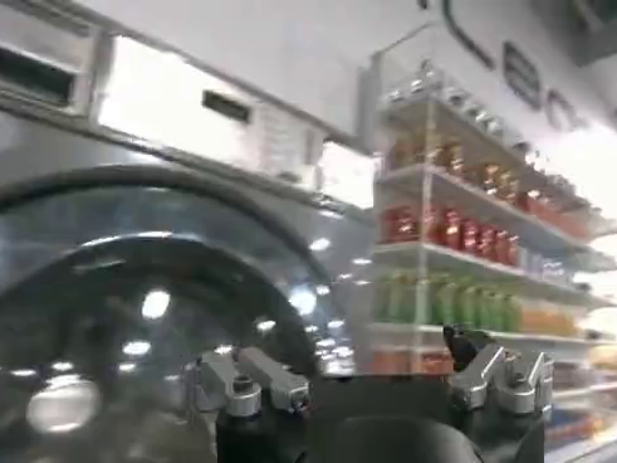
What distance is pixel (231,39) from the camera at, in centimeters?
approx. 131.7 centimeters
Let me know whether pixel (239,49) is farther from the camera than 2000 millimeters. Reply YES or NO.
NO
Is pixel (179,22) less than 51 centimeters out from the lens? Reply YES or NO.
NO
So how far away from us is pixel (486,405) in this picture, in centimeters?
approx. 12.9 centimeters
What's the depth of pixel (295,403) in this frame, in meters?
approx. 0.132 meters
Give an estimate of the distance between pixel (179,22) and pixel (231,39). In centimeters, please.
approx. 16.4 centimeters
